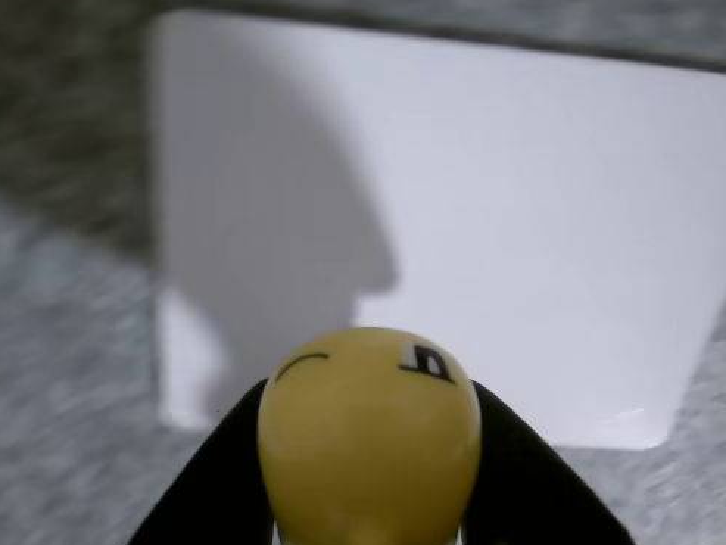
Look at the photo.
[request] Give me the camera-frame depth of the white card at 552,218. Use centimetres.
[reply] 12.8 centimetres.
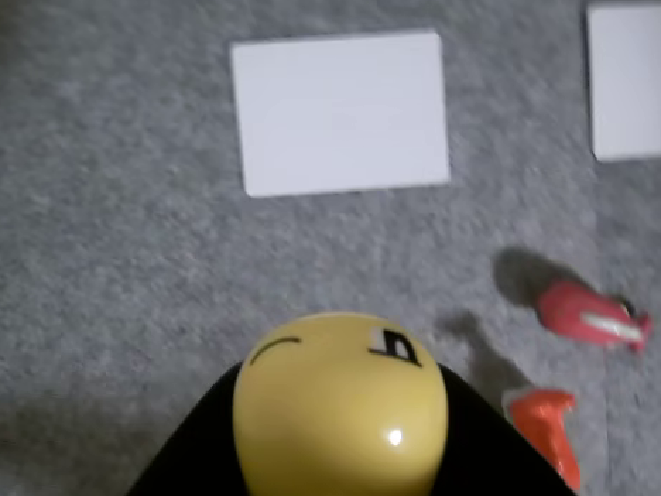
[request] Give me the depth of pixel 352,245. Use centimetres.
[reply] 28.3 centimetres.
